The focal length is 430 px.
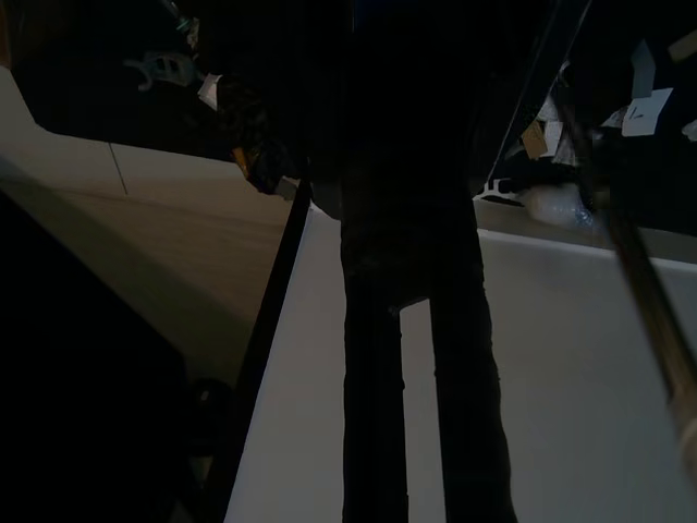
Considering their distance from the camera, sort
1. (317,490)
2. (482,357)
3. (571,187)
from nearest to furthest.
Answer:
(482,357) < (317,490) < (571,187)

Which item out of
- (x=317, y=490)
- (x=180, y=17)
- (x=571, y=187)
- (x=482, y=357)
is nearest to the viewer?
(x=482, y=357)

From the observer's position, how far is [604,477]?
0.413 metres

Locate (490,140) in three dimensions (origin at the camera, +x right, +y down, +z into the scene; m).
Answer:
(0.023, -0.021, 0.072)

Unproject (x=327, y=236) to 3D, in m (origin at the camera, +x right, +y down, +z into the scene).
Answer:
(-0.031, -0.042, 0.569)

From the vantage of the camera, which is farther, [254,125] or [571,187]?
[571,187]

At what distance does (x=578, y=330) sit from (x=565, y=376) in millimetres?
71

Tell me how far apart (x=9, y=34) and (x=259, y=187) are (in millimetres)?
264

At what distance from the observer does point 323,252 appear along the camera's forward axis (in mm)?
553

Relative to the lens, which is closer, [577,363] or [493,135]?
[493,135]

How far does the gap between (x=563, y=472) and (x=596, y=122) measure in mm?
398

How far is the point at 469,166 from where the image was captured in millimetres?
70

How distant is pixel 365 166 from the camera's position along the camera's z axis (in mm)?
69

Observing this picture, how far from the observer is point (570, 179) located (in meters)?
0.572

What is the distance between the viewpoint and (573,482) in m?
0.407

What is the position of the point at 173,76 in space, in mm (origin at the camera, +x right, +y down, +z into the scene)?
(-214, -232, 517)

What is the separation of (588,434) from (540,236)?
0.267m

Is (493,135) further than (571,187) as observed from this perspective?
No

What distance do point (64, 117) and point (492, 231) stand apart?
61.0 cm

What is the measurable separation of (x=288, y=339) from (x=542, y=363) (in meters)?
0.285

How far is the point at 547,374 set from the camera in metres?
0.476

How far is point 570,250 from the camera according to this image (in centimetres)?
60.2

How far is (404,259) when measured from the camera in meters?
0.066
